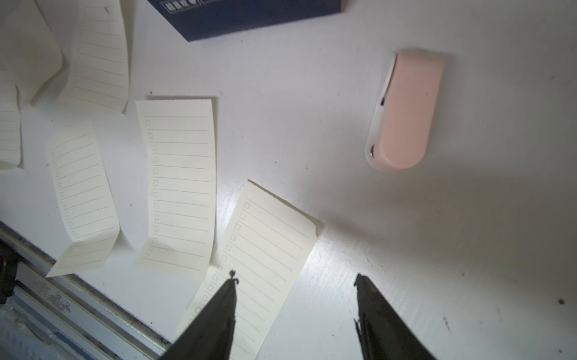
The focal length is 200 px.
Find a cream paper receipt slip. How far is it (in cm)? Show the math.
Pixel: (267, 243)
Edge pixels: (213, 257), (288, 292)
Span in the image = √((288 - 213)² + (292 - 257)²) = 83 px
True span ≈ 7.1 cm
Depth = focal length × true span / span in the image = 200 × 7.1 / 83 = 17.1 cm
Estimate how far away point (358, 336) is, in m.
0.155
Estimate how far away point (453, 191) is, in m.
0.136
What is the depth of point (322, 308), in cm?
16.1
